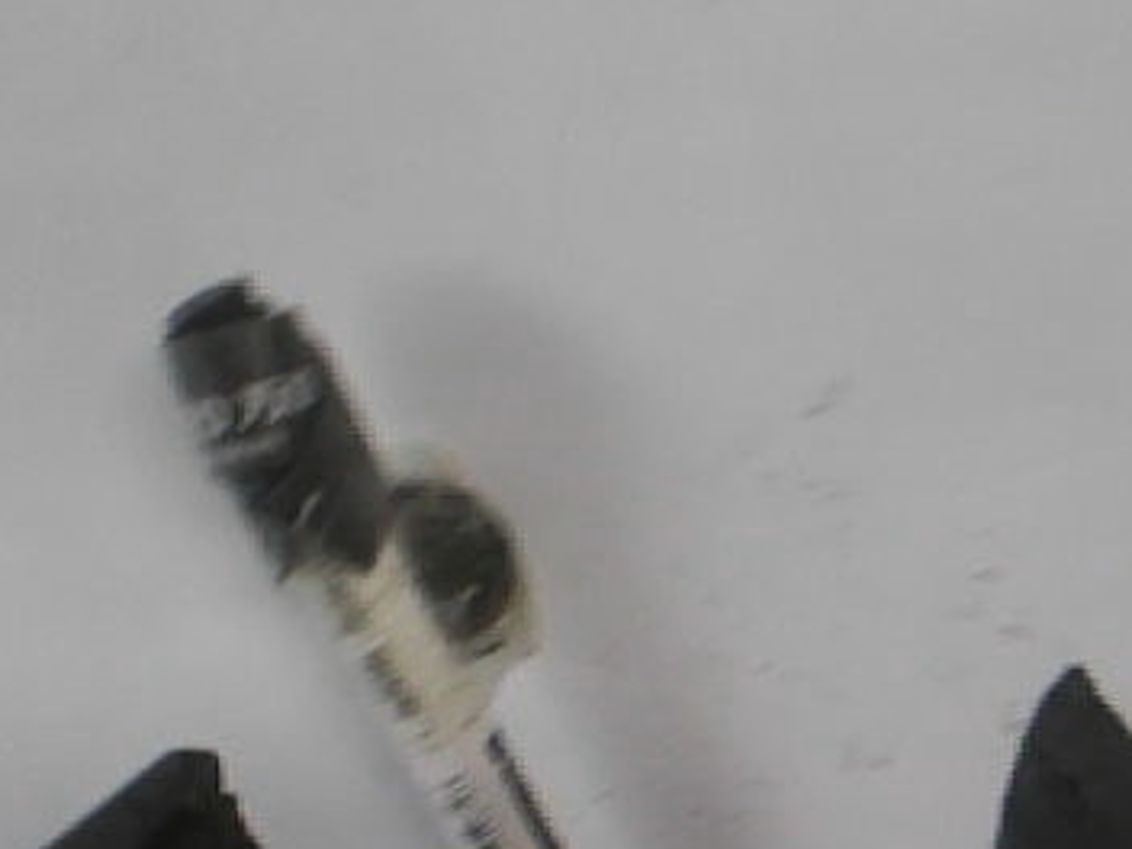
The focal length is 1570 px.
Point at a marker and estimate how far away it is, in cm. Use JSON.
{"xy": [384, 628], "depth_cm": 24.2}
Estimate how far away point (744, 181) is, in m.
0.230
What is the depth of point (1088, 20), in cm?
21.4
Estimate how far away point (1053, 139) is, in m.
0.222
